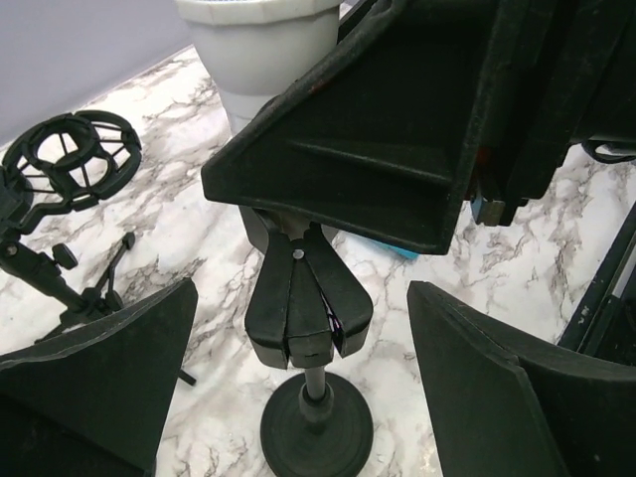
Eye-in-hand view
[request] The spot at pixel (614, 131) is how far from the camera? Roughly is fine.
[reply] ~101 mm.
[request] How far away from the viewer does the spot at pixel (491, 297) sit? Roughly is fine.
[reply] ~472 mm.
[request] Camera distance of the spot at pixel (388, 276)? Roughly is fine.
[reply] ~476 mm.
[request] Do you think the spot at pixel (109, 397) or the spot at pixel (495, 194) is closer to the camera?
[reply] The spot at pixel (109, 397).
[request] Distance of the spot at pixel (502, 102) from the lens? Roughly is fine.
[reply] ~103 mm.
